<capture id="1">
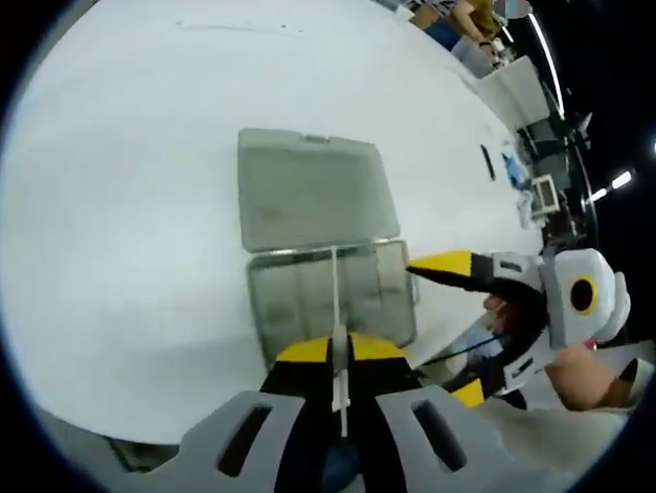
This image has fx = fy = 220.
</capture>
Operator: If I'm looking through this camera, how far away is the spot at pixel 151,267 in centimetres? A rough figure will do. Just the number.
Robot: 15
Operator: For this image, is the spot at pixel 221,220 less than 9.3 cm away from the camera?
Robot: No.
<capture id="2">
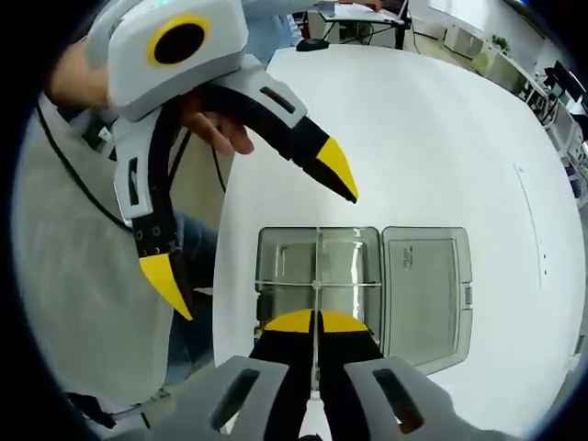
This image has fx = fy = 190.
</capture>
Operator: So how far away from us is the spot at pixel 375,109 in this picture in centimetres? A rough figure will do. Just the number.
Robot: 29
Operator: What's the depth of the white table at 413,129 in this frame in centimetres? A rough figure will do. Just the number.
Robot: 27
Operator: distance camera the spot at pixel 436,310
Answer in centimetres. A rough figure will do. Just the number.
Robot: 17
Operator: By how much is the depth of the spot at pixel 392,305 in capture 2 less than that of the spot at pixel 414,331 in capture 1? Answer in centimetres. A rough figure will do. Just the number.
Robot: 4
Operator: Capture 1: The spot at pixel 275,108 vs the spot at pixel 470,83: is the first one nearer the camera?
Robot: Yes.
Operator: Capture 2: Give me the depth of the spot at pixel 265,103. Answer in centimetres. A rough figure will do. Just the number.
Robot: 10
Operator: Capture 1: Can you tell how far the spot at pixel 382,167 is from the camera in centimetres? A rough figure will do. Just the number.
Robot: 25
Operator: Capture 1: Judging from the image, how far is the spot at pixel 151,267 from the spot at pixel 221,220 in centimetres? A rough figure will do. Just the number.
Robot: 8
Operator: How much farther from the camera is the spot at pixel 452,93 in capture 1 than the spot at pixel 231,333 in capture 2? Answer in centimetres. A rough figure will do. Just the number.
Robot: 31
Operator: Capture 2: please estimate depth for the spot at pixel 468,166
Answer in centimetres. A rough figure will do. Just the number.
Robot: 24
